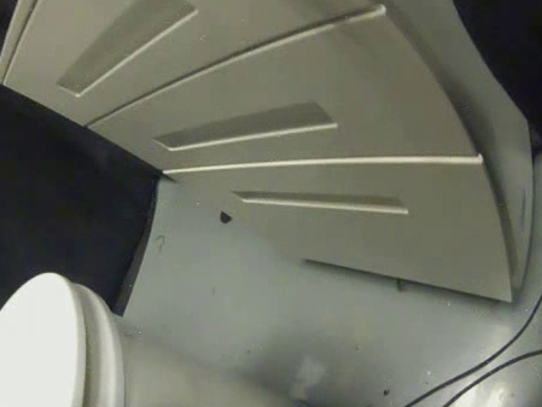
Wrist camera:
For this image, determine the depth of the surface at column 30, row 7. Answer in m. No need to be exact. It's about 0.20 m away.
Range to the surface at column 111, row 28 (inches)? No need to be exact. It's 8 in away.
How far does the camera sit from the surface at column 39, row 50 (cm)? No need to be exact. Somewhere near 26 cm.
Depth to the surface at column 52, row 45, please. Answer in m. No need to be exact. Close to 0.25 m.
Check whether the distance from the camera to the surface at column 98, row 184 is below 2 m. yes
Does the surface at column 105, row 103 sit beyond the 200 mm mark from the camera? yes
